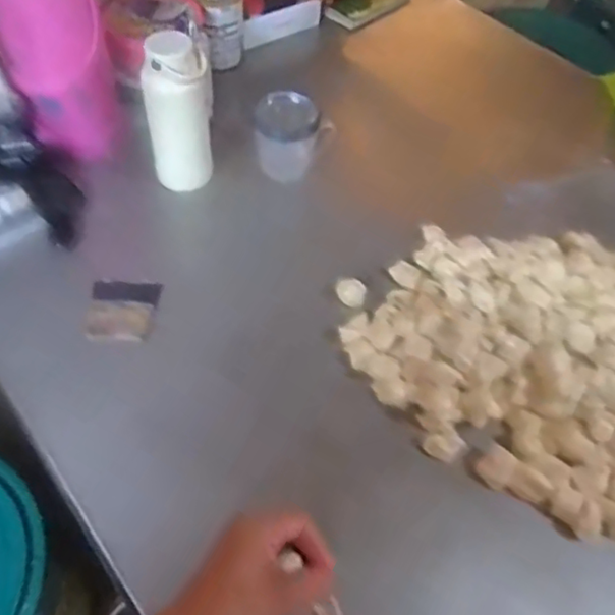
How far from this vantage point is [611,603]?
2.166 feet

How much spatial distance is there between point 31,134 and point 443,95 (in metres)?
0.776

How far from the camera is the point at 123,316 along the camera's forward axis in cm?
81.2

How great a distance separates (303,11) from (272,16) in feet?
0.238

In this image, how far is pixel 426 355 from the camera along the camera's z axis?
0.762m

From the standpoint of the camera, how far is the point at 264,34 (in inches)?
44.10

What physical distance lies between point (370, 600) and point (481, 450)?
216 millimetres

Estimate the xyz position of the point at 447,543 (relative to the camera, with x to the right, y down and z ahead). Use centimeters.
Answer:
(16.0, 27.0, 72.7)

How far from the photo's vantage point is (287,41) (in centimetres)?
116.9

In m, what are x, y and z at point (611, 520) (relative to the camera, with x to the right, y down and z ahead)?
(0.319, 0.224, 0.671)

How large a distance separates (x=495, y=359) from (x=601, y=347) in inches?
4.56

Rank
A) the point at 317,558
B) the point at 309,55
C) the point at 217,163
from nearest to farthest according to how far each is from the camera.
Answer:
the point at 317,558 < the point at 217,163 < the point at 309,55

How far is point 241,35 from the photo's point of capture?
109.0cm

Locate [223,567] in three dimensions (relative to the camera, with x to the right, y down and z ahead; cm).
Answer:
(-5.9, 18.1, 43.4)

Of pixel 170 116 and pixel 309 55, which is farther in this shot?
pixel 309 55

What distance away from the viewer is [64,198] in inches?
35.75

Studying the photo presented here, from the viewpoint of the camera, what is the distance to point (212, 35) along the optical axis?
3.388ft

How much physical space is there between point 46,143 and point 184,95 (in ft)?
0.870

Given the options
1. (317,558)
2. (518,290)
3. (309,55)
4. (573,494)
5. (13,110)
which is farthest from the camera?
(309,55)

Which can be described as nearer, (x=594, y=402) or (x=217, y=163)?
(x=594, y=402)

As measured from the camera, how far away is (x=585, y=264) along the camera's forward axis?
31.11 inches

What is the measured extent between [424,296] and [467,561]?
0.316 metres

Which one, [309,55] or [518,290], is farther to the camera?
[309,55]
